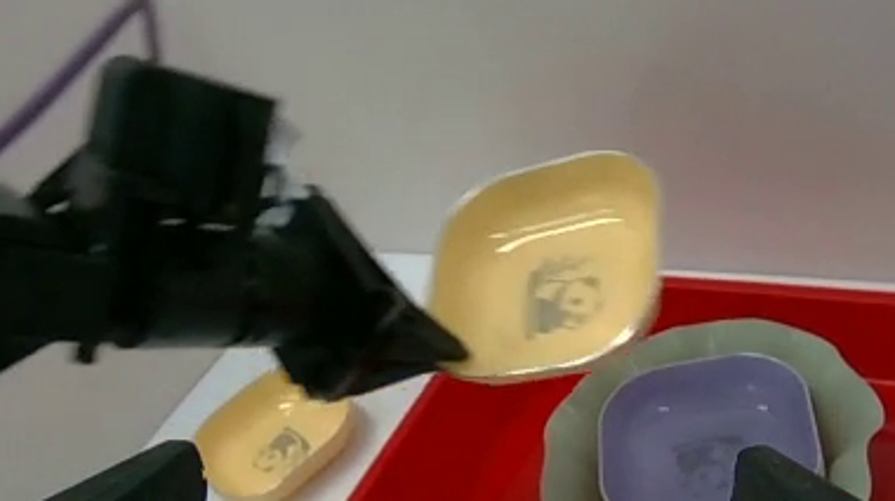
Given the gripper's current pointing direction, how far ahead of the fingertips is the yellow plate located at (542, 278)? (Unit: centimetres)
29.6 centimetres.

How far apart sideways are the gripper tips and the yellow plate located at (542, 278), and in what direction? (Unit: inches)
1.2 inches to the right.

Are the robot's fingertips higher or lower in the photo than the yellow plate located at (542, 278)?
Lower.

